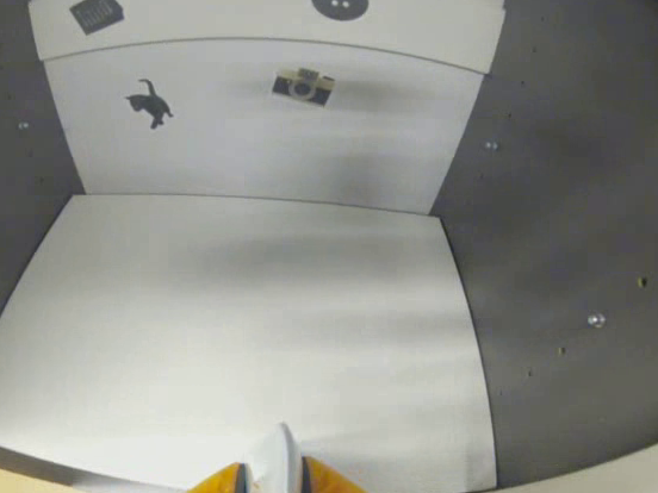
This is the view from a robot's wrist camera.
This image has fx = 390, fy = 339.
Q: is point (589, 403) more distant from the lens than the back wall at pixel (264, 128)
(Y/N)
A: N.
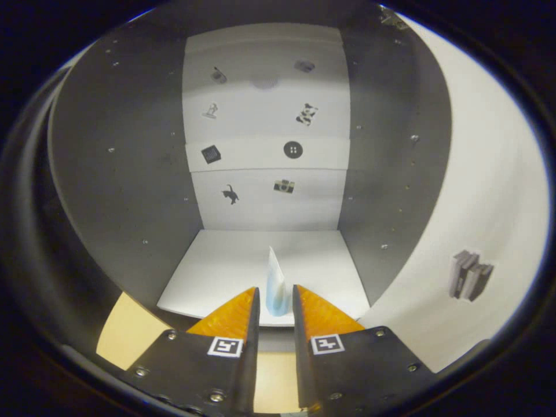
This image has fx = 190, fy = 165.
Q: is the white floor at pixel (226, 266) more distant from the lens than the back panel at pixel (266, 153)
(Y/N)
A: N.
